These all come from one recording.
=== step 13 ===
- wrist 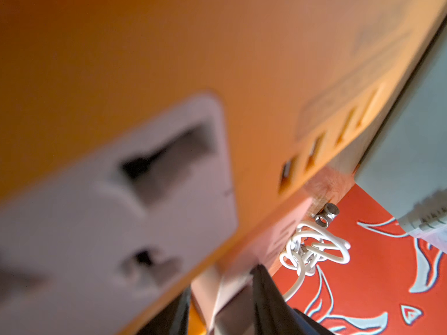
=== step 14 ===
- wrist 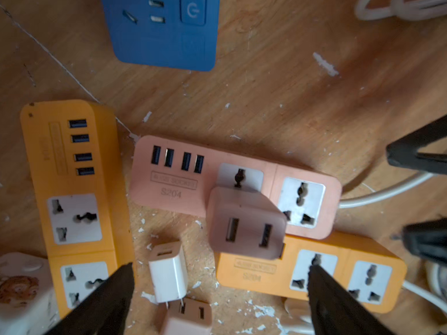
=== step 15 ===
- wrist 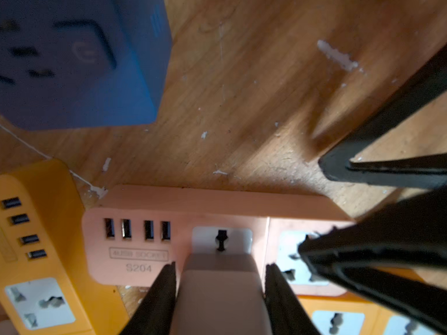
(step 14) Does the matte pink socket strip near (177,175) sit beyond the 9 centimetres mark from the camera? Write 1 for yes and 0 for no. 1
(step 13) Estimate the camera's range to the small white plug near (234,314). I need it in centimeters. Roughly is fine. 10
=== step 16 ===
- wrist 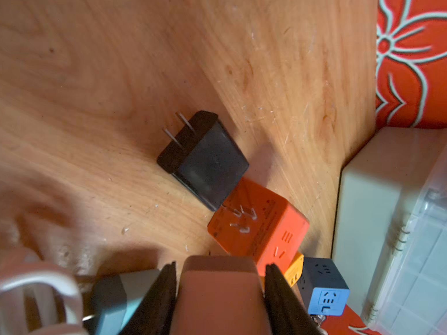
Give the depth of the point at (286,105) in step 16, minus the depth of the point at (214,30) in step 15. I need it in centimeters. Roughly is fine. 10
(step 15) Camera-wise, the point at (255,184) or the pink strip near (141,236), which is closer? pink strip near (141,236)
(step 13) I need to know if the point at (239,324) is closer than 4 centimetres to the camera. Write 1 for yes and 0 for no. 0
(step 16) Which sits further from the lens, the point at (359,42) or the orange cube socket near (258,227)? point at (359,42)
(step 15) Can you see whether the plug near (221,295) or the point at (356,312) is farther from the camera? point at (356,312)
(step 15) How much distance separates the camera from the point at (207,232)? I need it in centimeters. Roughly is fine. 11
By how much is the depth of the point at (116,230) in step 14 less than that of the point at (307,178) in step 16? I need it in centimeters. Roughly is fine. 15
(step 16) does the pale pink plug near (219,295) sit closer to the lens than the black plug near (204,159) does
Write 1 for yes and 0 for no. 1
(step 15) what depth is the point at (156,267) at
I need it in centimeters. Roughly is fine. 11
